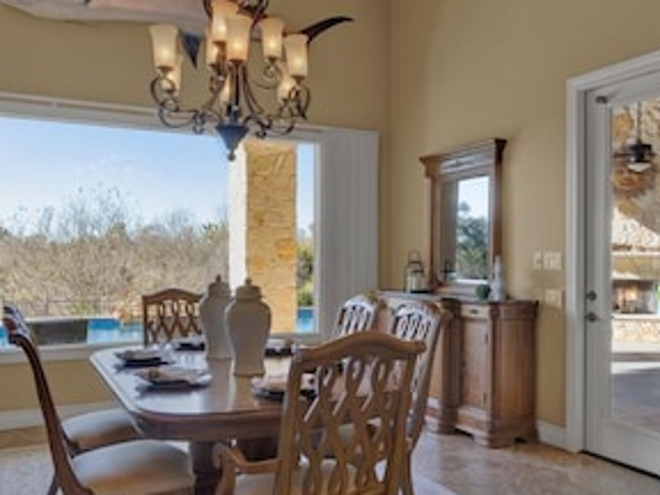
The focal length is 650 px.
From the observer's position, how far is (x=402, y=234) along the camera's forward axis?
5866 millimetres

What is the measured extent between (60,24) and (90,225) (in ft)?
4.97

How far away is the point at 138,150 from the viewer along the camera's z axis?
5266 mm

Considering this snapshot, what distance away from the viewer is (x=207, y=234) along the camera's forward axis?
5.48 m

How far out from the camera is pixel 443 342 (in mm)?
4634

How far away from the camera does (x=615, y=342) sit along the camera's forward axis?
392cm

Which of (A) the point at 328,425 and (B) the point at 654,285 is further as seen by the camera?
(B) the point at 654,285

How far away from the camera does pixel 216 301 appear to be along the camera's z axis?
3030mm

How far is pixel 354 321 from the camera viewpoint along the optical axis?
3.55 metres

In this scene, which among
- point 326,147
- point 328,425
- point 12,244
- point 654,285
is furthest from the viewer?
point 326,147

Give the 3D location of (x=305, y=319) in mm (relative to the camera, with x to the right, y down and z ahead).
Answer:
(-210, 655, 5841)

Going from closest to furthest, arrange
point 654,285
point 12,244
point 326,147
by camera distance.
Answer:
point 654,285 → point 12,244 → point 326,147

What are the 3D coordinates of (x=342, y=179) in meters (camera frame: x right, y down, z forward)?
(0.12, -0.60, 5.81)

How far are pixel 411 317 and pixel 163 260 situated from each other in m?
2.94

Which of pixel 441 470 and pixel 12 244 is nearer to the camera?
pixel 441 470

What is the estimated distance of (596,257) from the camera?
13.2 ft

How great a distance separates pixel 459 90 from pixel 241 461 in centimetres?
390

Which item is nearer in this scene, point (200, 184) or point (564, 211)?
point (564, 211)

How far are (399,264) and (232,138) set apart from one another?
299 centimetres

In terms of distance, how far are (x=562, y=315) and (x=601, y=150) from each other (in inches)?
42.6

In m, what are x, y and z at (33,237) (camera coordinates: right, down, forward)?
(-2.23, -0.07, 4.94)

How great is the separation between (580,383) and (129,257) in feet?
11.5

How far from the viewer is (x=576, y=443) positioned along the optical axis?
4.06m
